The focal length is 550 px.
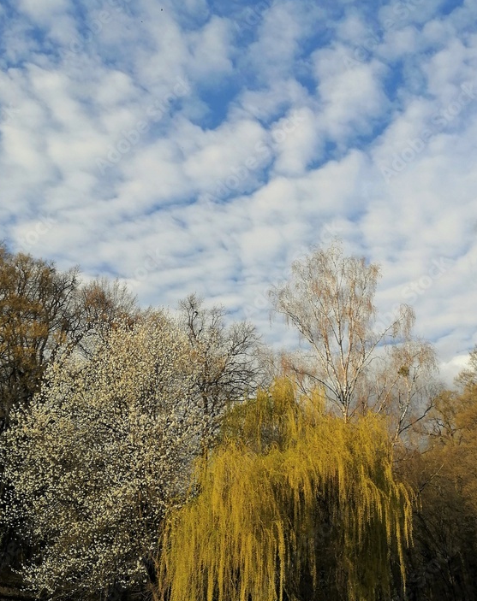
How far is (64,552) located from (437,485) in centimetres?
2154

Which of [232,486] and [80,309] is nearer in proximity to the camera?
[232,486]

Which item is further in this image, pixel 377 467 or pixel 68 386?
pixel 68 386

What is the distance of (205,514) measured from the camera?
12789 mm

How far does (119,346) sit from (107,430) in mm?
3309

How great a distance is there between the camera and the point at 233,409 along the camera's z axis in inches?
611

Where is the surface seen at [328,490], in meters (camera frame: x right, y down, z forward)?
(2.12, 4.50, 12.85)

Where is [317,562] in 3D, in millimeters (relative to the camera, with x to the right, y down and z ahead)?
(1861, 6223, 12854)

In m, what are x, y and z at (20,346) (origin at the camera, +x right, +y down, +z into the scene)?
(-8.99, 1.93, 22.54)

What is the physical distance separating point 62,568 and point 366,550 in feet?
35.4

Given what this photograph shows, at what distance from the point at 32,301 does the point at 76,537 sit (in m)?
11.4

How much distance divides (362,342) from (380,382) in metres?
2.36

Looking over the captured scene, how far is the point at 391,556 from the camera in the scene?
14.2m

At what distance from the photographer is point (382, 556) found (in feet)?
41.5

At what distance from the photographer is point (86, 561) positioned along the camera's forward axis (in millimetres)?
18131

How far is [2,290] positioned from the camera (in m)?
23.2

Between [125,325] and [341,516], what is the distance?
13.9 meters

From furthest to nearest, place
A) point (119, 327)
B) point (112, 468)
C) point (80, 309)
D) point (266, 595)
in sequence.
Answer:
point (80, 309)
point (119, 327)
point (112, 468)
point (266, 595)

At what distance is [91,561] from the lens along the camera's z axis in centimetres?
1832

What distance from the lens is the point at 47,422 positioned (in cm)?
1958

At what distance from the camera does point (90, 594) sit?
21.6 m

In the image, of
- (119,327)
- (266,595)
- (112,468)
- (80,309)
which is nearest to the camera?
(266,595)
